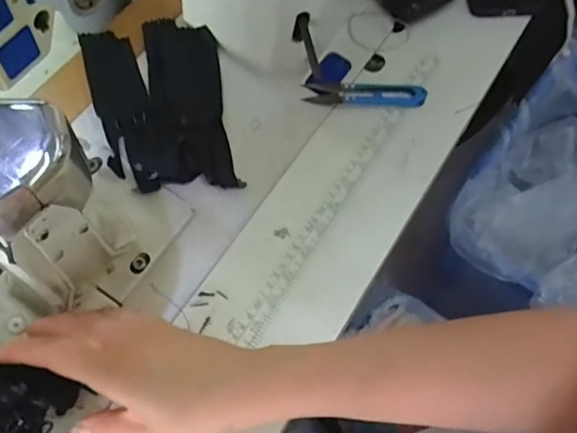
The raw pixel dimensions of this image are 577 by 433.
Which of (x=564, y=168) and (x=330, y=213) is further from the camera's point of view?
(x=564, y=168)

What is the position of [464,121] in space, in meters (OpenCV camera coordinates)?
(0.174, -0.094, 0.509)

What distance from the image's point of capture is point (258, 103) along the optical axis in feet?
1.606

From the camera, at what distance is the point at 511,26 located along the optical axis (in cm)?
56.2

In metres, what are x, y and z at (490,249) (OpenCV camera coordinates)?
(0.243, 0.040, 0.618)

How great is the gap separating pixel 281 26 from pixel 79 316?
28.6 cm

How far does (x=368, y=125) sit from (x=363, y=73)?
2.46 inches

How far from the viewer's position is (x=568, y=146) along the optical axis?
2.747 feet

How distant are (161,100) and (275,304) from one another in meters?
0.214

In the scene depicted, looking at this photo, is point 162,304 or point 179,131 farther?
point 179,131

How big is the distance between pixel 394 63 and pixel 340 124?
101mm

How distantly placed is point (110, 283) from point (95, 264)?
0.039 meters

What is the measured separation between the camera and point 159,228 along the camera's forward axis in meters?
0.416

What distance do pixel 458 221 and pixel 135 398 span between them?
45.5 centimetres

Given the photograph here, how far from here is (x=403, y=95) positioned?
50.8 centimetres

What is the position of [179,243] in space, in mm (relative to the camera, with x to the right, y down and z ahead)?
(-90, 23, 420)

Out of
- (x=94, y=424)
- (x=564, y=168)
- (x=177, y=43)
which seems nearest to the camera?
(x=94, y=424)

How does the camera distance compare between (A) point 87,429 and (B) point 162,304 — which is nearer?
(A) point 87,429

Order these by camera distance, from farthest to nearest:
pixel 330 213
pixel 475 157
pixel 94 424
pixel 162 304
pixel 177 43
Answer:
pixel 475 157 → pixel 177 43 → pixel 330 213 → pixel 162 304 → pixel 94 424

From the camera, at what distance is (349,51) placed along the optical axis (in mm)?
536

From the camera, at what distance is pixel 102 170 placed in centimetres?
42.5

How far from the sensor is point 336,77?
51.2 cm

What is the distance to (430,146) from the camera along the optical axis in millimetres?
486
